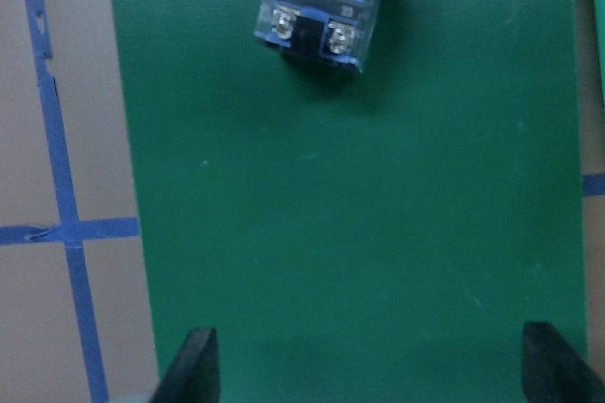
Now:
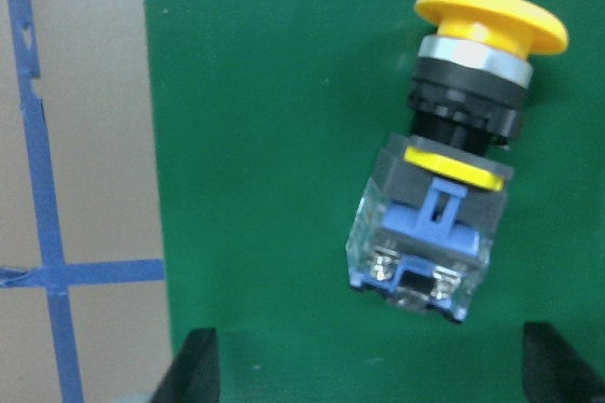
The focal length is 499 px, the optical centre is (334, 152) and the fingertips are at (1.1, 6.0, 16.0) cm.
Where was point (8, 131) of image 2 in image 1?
[28, 107]
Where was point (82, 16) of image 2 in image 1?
[84, 2]
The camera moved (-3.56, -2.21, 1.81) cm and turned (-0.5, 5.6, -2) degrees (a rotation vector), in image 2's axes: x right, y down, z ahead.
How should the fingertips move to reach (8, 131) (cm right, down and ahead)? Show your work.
Match in image 1: (28, 107)
Lens distortion: small
Without the rotation = (28, 107) rotated by (0.5, -5.6, 2) degrees = (-42, 87)
Parallax in x = -42 − 8 = -50 px
Pixels from centre = -42 − 334 = -376 px
Depth = (focal length × move right − pixels from centre × move ahead) ÷ parallax = (499 × (-3.56) − (-376) × 1.81) ÷ (-50) = (-1776.44 − (-680.56)) ÷ (-50) = -1095.88 ÷ (-50) = 21.9 cm
Right of the camera = (x − centre x) × depth ÷ focal length = (8 − 334) × 21.9 ÷ 499 = -14.3 cm
Down from the camera = (y − centre y) × depth ÷ focal length = (131 − 152) × 21.9 ÷ 499 = -0.9 cm
Offset = (right, down, depth) − fingertips = (-14.3, -0.9, 21.9) − (1.1, 6.0, 16.0) = (-15.4, -6.9, 5.9) cm
Between the fingers? no
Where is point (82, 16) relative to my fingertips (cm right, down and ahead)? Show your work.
Match in image 1: (84, 2)
Lens distortion: small
Without the rotation = (84, 2) rotated by (0.5, -5.6, 2) degrees = (25, -21)
Parallax in x = 25 − 82 = -57 px
Pixels from centre = 25 − 334 = -309 px
Depth = (focal length × move right − pixels from centre × move ahead) ÷ parallax = (499 × (-3.56) − (-309) × 1.81) ÷ (-57) = (-1776.44 − (-559.29)) ÷ (-57) = -1217.15 ÷ (-57) = 21.4 cm
Right of the camera = (x − centre x) × depth ÷ focal length = (82 − 334) × 21.4 ÷ 499 = -10.8 cm
Down from the camera = (y − centre y) × depth ÷ focal length = (16 − 152) × 21.4 ÷ 499 = -5.8 cm
Offset = (right, down, depth) − fingertips = (-10.8, -5.8, 21.4) − (1.1, 6.0, 16.0) = (-11.9, -11.8, 5.4) cm
Between the fingers? no
